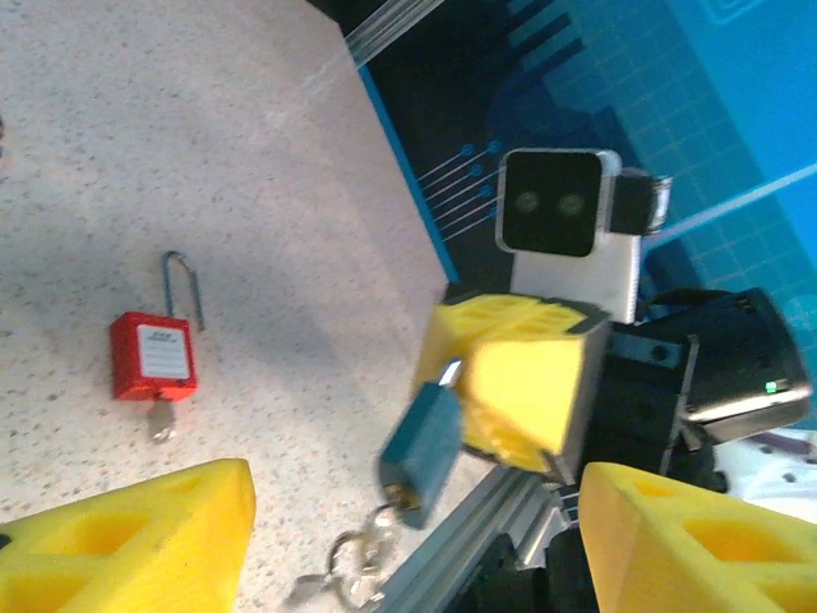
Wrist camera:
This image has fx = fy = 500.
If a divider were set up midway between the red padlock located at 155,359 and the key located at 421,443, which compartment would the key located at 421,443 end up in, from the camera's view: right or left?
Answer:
right
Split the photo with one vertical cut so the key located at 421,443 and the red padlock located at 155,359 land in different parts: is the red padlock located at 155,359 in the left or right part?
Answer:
left
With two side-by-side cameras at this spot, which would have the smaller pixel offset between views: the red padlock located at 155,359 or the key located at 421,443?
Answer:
the red padlock
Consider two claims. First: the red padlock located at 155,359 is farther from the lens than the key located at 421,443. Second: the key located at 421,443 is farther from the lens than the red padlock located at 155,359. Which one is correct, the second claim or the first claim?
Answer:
the first claim
